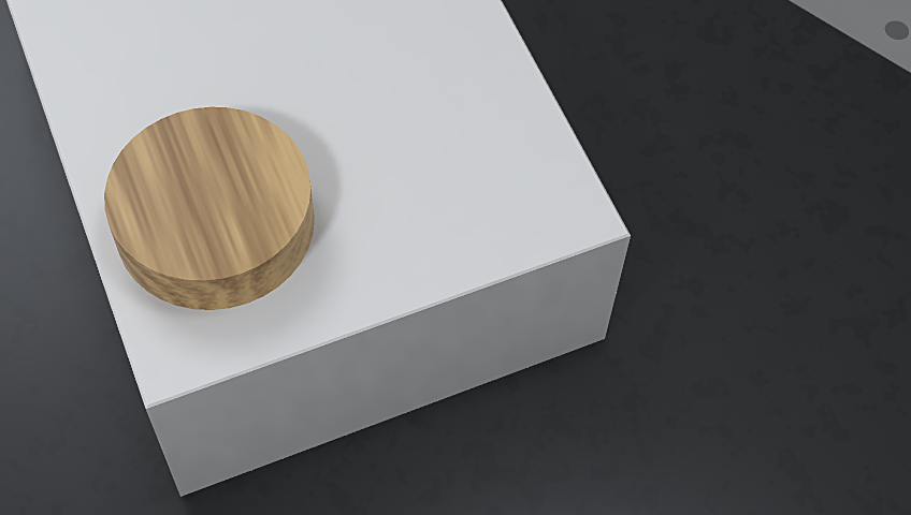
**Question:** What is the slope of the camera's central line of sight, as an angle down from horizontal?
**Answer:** 60°.

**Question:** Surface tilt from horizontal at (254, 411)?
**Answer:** 90°.

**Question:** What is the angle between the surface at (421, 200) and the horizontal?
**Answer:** 0°.

